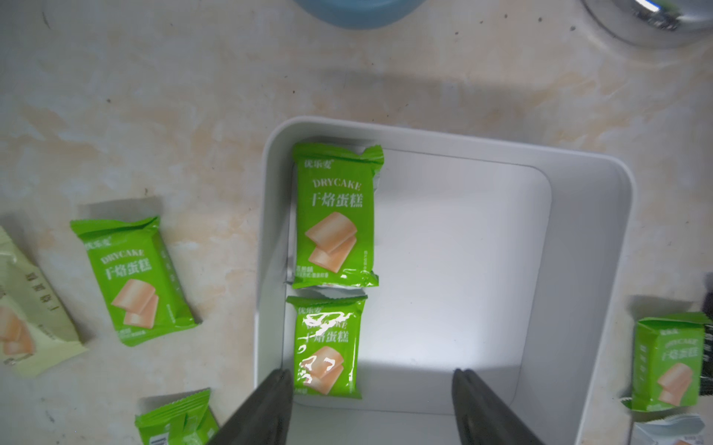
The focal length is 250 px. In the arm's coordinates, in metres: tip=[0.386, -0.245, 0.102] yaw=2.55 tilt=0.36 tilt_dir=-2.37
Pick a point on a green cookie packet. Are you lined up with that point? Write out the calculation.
Green cookie packet: pixel (328, 323)
Where the gripper would land: (354, 304)
Error right in the picture ~ -0.017 m
Error up in the picture ~ -0.010 m
Picture right, in the arm's axes = (cos(yaw), sin(yaw)) = (cos(2.55), sin(2.55)) = (-0.830, 0.558)
Picture up, in the arm's axes = (-sin(yaw), cos(yaw)) = (-0.558, -0.830)
Move = error right * picture right + error up * picture up = -0.017 * (-0.830, 0.558) + (-0.010) * (-0.558, -0.830) = (0.020, -0.001) m
New position = tip + move = (0.386, -0.245) + (0.020, -0.001) = (0.406, -0.246) m
Distance to move = sqrt(0.020**2 + (-0.001)**2) = 0.02002 m
Lined up (within 0.02 m)? 0.02002 >= 0.02, so no
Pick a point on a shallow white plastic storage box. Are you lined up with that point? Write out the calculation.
Shallow white plastic storage box: pixel (503, 220)
Where the gripper would land: (354, 304)
Error right in the picture ~ 0.106 m
Error up in the picture ~ 0.047 m
Picture right, in the arm's axes = (cos(yaw), sin(yaw)) = (cos(2.55), sin(2.55)) = (-0.830, 0.558)
Picture up, in the arm's axes = (-sin(yaw), cos(yaw)) = (-0.558, -0.830)
Move = error right * picture right + error up * picture up = 0.106 * (-0.830, 0.558) + 0.047 * (-0.558, -0.830) = (-0.114, 0.020) m
New position = tip + move = (0.386, -0.245) + (-0.114, 0.020) = (0.272, -0.225) m
Distance to move = sqrt((-0.114)**2 + 0.020**2) = 0.116 m
Lined up (within 0.02 m)? 0.116 >= 0.02, so no
